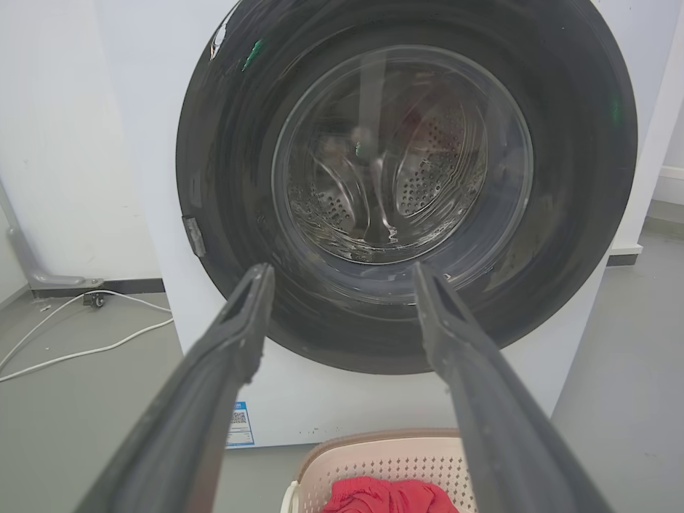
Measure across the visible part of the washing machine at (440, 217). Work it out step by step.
Real size ≈ 54.8 cm
Endpoints: (149, 225), (622, 213)
Size in pixels = √((622 − 149)² + (225 − 213)²) = 473 px
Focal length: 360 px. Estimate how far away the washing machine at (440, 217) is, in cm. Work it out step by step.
Depth = focal length × real size / size in pixels = 360 × 54.8 / 473 = 41.7 cm
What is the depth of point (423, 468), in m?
0.530
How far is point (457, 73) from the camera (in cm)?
37.6
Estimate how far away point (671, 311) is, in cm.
98.4
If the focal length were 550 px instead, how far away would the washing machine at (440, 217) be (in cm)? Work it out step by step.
Depth = focal length × real size / size in pixels = 550 × 54.8 / 473 = 63.7 cm
